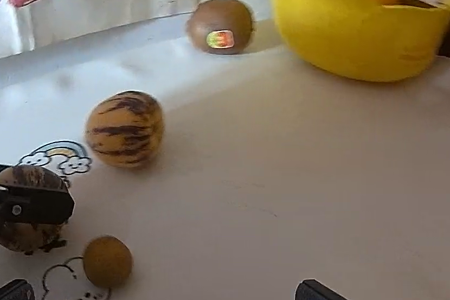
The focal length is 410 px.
To keep a tool well away from the small brown round fruit at (107, 261), on which side of the kiwi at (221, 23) should it wait, left or right in the image?
=> right
First claim: the kiwi is not nearer the camera than the small brown round fruit at (107, 261). Second claim: the small brown round fruit at (107, 261) is not nearer the camera than the kiwi. Which is mistaken, the first claim or the second claim?
=> the second claim
If someone viewed this photo upside down, would the kiwi look lower than the small brown round fruit at (107, 261) to them?
=> yes
If the arm reached for the image centre instead of the yellow bowl at (351, 36), which way would it be off from the yellow bowl at (351, 36), right or left?
=> left
If this photo were mirrored by mistake, on which side of the small brown round fruit at (107, 261) would the kiwi appear, right or left?
=> left
Held up at the same distance, which would hide a larger area of the wall behind it, the kiwi or the small brown round fruit at (107, 261)?
=> the kiwi
